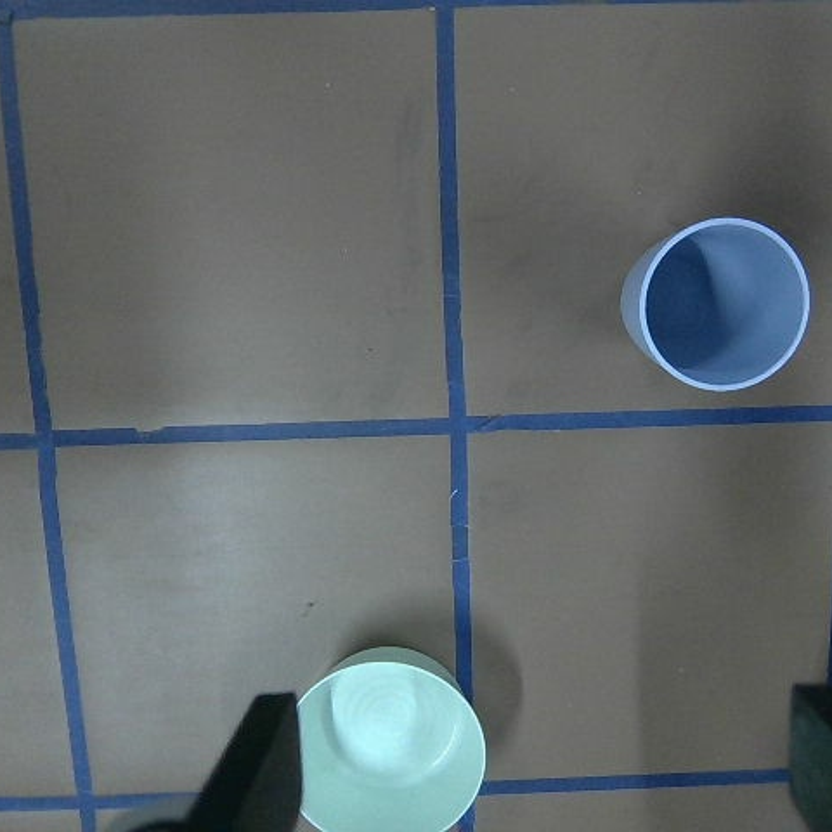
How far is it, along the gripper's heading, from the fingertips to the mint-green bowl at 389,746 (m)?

0.334 m along the approach axis.

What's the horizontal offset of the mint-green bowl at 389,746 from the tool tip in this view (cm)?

For the mint-green bowl at 389,746: 7.1 cm to the left.

